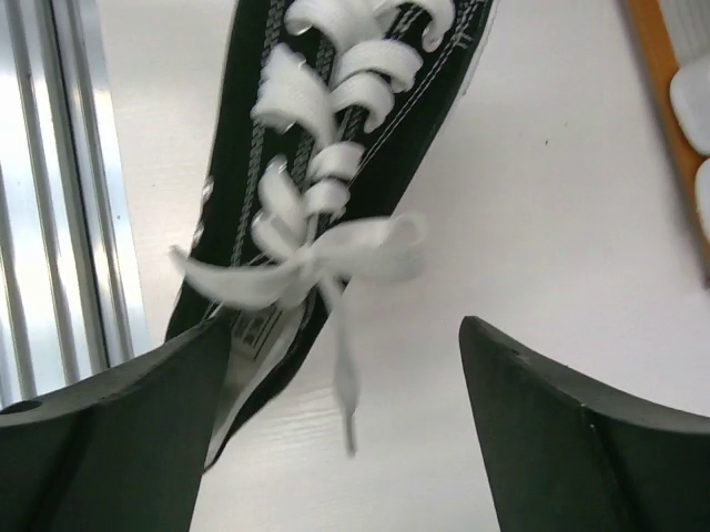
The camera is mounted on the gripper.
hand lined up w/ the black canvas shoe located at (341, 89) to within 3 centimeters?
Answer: no
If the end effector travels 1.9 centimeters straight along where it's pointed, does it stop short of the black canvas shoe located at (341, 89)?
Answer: yes
